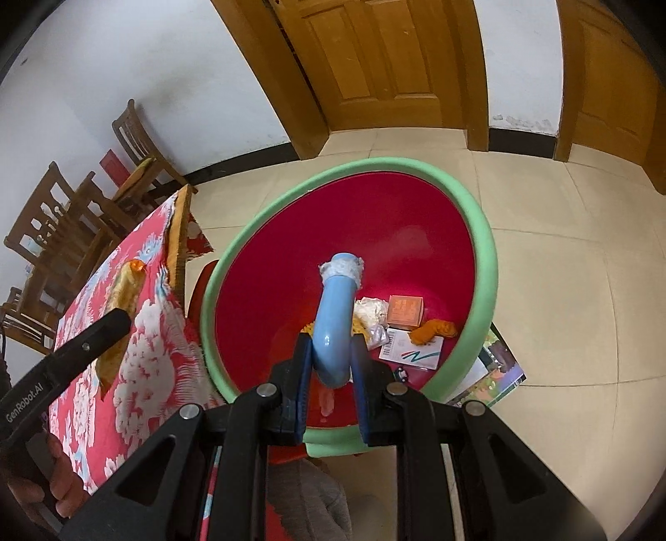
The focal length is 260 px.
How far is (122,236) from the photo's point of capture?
3.716 feet

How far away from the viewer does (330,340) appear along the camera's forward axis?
10.9cm

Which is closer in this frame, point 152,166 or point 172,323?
point 172,323

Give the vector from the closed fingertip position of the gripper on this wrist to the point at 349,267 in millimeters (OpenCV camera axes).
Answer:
(9, -41, 8)

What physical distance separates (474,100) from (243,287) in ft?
3.577

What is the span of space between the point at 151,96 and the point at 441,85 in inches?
66.60

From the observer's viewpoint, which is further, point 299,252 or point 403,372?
point 403,372

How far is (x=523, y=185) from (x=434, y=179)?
3.098 ft

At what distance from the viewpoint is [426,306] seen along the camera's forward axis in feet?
1.183

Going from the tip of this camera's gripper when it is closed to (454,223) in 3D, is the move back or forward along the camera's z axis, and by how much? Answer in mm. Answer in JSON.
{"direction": "forward", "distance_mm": 45}

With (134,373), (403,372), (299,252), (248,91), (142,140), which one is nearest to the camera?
(134,373)

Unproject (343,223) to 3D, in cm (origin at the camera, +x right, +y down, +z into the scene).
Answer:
(1.5, -6.0, 29.2)

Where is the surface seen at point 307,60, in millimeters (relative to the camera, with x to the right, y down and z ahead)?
(-119, -1128, 986)

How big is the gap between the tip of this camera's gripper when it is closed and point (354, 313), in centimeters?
25.7

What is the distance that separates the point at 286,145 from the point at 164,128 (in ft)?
3.088

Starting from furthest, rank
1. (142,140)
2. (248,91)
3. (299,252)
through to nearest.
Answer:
(142,140) > (248,91) > (299,252)

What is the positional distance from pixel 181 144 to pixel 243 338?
5.857ft

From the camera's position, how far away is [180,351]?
172 millimetres

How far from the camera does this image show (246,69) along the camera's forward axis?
2.859ft

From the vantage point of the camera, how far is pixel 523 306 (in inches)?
22.47

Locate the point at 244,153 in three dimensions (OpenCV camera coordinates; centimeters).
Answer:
(-53.3, -75.9, 139.2)

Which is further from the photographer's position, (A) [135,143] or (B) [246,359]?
(A) [135,143]

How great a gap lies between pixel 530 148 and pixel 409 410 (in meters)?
1.289

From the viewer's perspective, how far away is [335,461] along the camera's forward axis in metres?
0.534

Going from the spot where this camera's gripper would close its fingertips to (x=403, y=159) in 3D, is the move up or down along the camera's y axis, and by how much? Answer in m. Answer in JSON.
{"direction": "up", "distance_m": 0.135}

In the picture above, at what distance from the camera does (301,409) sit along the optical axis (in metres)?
0.071

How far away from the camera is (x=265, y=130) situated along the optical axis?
1.211m
